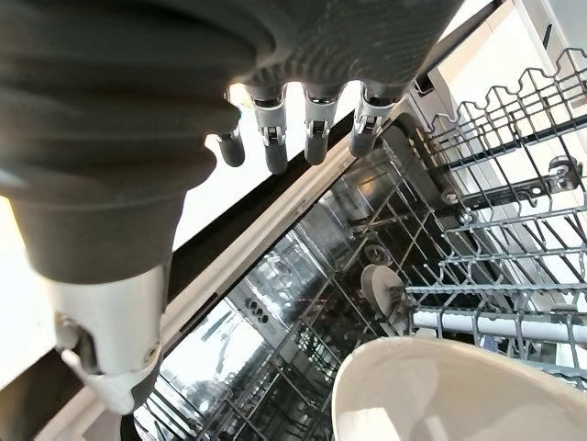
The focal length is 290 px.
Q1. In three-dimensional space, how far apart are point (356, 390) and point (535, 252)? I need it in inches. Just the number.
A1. 11.6

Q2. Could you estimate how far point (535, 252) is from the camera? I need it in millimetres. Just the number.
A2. 328

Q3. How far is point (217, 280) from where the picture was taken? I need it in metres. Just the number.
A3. 0.208

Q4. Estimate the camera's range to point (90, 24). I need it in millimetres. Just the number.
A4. 38

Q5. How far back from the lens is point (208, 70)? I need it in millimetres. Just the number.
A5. 51

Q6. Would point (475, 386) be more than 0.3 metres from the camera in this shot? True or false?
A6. False

